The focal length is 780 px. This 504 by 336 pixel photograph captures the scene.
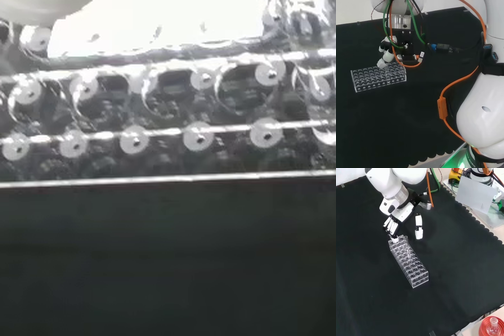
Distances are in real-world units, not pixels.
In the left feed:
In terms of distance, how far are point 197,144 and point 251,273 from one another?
5.2 cm

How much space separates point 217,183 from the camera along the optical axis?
0.263 meters

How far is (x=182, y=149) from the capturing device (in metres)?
0.273

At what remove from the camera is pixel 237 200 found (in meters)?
0.258

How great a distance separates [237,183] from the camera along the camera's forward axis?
26.1 centimetres

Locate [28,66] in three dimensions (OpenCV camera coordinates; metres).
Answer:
(-0.044, -0.032, 0.250)

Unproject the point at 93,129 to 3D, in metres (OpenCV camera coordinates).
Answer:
(-0.025, -0.013, 0.269)

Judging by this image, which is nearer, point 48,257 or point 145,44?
point 145,44

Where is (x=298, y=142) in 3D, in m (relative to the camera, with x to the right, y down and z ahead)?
(0.043, -0.009, 0.260)

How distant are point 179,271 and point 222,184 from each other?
0.107 feet

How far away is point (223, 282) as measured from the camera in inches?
9.69

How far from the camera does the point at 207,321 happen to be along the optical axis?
242mm

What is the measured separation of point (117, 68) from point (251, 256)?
7.2cm

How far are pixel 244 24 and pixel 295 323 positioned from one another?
0.297 ft

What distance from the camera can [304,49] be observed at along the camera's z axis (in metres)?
0.211

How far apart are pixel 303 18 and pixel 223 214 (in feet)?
0.255

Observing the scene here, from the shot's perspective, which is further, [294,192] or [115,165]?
[115,165]

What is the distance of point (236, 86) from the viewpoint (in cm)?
25.1

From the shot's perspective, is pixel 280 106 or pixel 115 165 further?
pixel 115 165

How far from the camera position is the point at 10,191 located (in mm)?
286

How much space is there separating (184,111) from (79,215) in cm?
5.2
